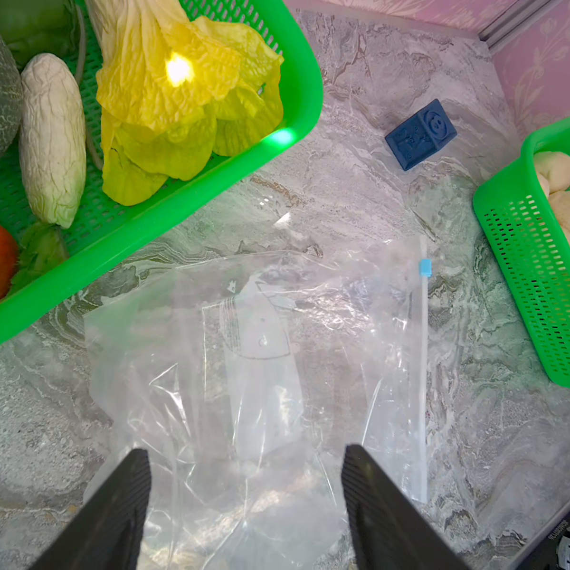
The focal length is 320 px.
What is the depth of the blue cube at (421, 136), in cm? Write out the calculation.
True span: about 5.4 cm
Edge pixels: (408, 118), (434, 154)
Span in the image = sqrt((434 - 408)^2 + (154 - 118)^2) = 44 px
Distance from the camera = focal length * true span / span in the image = 320 * 5.4 / 44 = 39.3 cm
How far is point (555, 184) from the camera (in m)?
0.47
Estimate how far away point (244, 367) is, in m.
0.31
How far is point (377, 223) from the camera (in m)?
0.41
